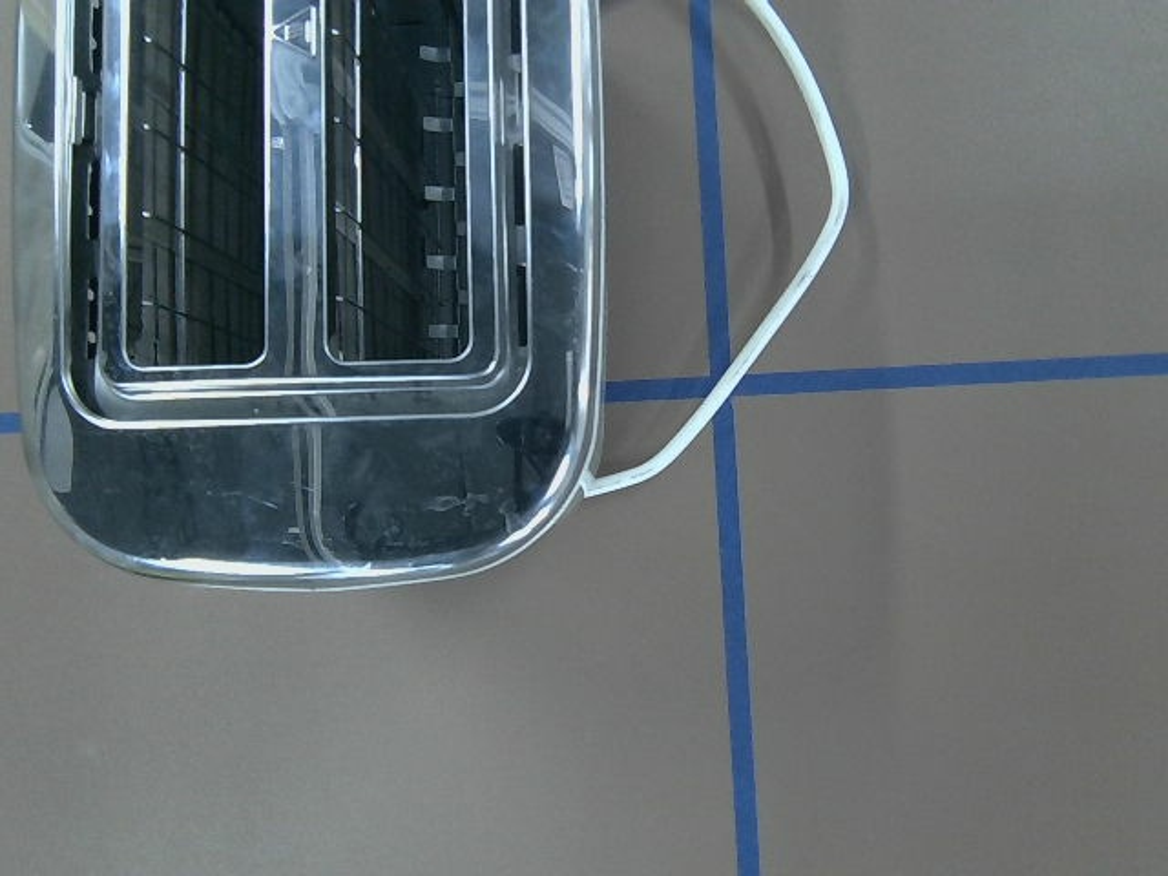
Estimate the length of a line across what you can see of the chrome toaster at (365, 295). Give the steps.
Physical span ≈ 15.3 cm
Endpoints: (13, 295), (601, 295)
Apparent span = 601 - 13 = 588 px
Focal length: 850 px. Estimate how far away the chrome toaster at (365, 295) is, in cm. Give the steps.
Distance from the camera = focal length * physical span / apparent span = 850 * 15.3 / 588 = 22.1 cm
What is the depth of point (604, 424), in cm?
39.3
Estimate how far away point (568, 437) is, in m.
0.213
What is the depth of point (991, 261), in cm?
38.9
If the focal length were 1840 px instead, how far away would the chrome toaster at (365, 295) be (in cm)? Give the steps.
Distance from the camera = focal length * physical span / apparent span = 1840 * 15.3 / 588 = 47.9 cm
